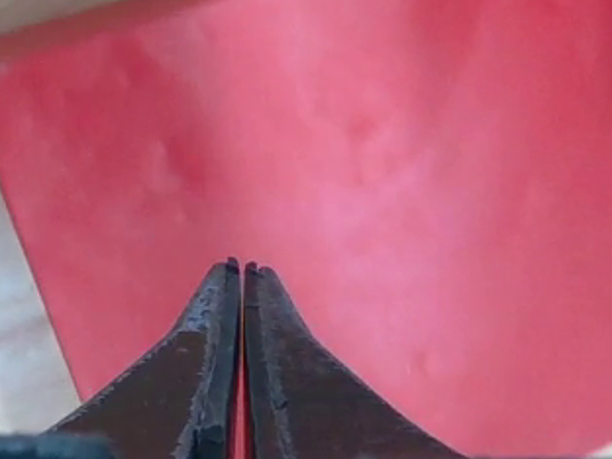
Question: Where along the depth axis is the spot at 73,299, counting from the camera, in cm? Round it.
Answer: The camera is separated from the spot at 73,299 by 23 cm.

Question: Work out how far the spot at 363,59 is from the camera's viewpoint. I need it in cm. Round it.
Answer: The spot at 363,59 appears at a camera distance of 24 cm.

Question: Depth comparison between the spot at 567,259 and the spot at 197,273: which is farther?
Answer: Of the spot at 567,259 and the spot at 197,273, the more remote from the camera is the spot at 567,259.

